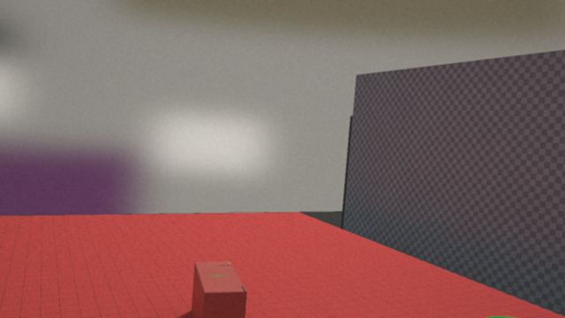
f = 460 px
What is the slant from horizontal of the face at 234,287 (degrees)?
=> 1°.
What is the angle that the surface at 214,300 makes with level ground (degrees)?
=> 90°.
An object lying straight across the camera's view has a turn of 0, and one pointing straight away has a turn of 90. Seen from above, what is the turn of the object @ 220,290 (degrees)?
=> 74°.
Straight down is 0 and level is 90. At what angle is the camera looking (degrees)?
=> 87°.
